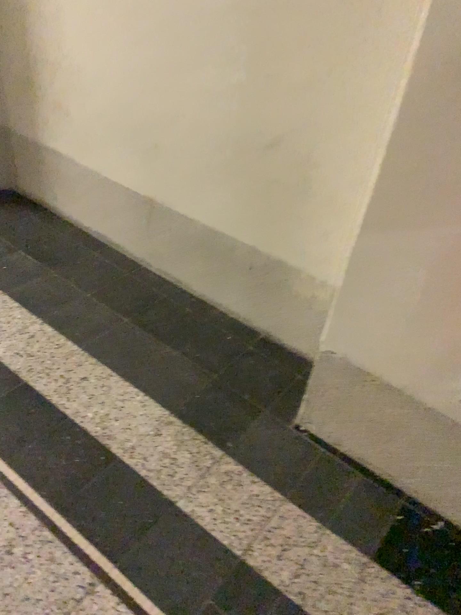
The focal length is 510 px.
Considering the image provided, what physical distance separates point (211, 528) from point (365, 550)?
1.23 feet

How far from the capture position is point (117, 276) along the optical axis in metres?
2.00

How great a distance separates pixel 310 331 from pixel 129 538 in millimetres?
839

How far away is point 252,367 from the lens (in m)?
1.69

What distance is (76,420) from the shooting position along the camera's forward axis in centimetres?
143

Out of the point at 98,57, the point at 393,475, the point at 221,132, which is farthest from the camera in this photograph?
the point at 98,57

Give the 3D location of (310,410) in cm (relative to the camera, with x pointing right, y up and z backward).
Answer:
(23, -32, -148)

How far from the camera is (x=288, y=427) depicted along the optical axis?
4.95 ft

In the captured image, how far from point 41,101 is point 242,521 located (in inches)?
69.3

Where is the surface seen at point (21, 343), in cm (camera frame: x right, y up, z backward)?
(-67, -14, -165)

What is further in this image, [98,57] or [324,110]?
[98,57]

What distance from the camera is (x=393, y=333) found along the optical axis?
1.18 metres

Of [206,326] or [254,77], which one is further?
[206,326]

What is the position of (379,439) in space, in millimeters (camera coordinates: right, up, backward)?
(398, -369, -1356)

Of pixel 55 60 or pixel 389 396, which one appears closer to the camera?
pixel 389 396

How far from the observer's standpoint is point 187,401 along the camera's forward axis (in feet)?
5.05

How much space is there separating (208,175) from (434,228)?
851 millimetres

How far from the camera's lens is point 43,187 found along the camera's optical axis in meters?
2.30

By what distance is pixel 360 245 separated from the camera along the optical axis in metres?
1.14

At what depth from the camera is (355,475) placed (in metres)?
1.40

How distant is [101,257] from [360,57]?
128 cm

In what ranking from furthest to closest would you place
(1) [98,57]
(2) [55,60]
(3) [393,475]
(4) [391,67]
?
(2) [55,60] → (1) [98,57] → (3) [393,475] → (4) [391,67]

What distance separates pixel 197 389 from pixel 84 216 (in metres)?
1.03
